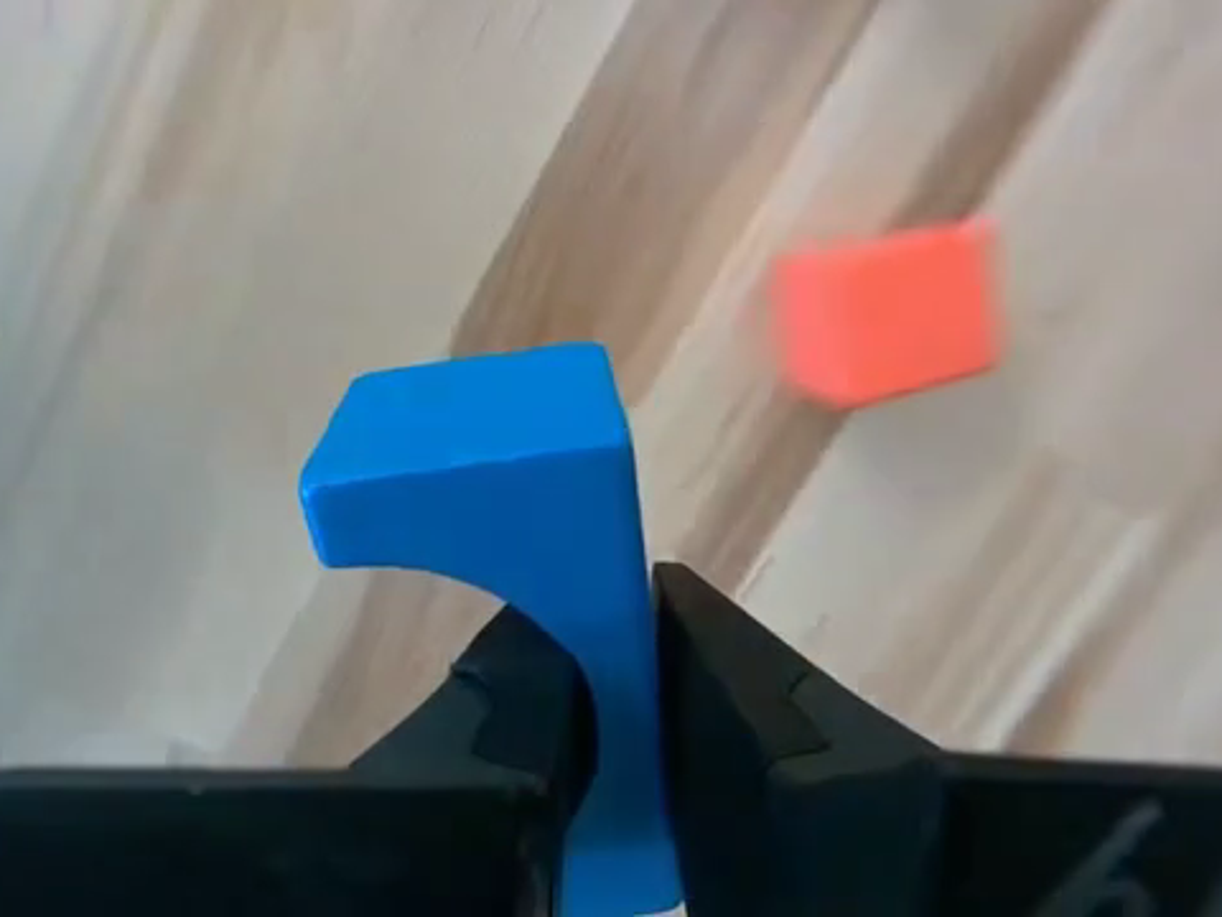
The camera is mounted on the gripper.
[request] Sliding the red-orange block at pixel column 884, row 301 toward the blue arch block at pixel column 467, row 480? Push it right or left, as the camera sees it?
[reply] left
[request] If I add a logo on one half, which half makes it overlap the red-orange block at pixel column 884, row 301, left or right?
[reply] right
[request] To stretch a string straight from the camera to one object, which needs the longer string, the red-orange block at pixel column 884, row 301 or the blue arch block at pixel column 467, row 480?
[reply] the red-orange block
[request] If an editor dragged the two together until they overlapped, respecting occlusion by depth, which of the blue arch block at pixel column 467, row 480 or the red-orange block at pixel column 884, row 301 would get covered?
[reply] the red-orange block
[request] If a printer prints this photo starting from its top edge, which of the red-orange block at pixel column 884, row 301 or the blue arch block at pixel column 467, row 480 gets printed first?
[reply] the red-orange block
